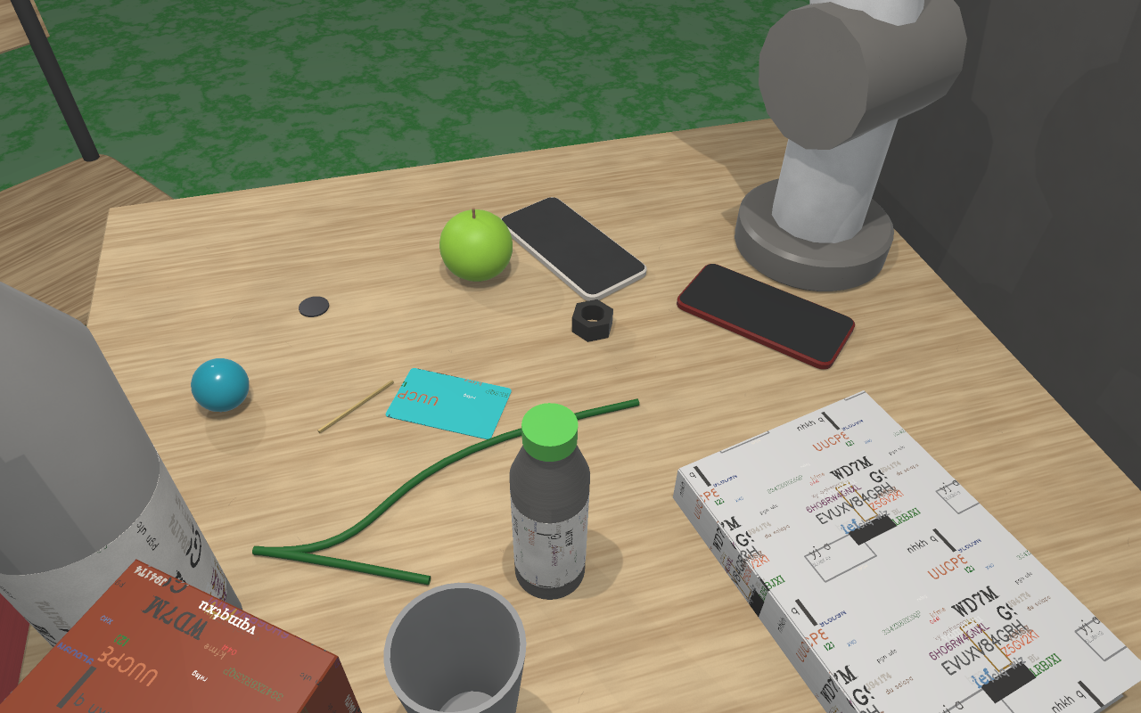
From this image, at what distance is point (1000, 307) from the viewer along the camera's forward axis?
0.831 meters

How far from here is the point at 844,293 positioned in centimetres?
73.7

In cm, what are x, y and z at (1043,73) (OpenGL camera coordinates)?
(42.3, 25.3, -72.7)

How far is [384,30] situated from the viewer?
9.903 ft

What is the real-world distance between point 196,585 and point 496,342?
315mm

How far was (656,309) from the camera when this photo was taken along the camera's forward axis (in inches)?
28.22

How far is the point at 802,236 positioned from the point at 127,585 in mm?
597

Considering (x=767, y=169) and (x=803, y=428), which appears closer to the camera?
(x=803, y=428)

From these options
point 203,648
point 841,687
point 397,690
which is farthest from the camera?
point 841,687

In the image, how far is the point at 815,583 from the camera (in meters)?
0.493

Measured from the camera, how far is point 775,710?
0.472m

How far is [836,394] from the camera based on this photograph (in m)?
0.649

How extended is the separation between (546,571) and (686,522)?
117 mm

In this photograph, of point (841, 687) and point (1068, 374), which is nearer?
point (841, 687)

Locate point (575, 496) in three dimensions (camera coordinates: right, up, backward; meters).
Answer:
(0.003, -0.078, -0.450)

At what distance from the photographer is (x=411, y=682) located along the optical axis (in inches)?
16.44

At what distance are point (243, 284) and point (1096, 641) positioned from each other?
69.2cm

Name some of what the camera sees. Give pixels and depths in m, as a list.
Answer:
- coin [314,307]: 0.708 m
- phone [767,315]: 0.701 m
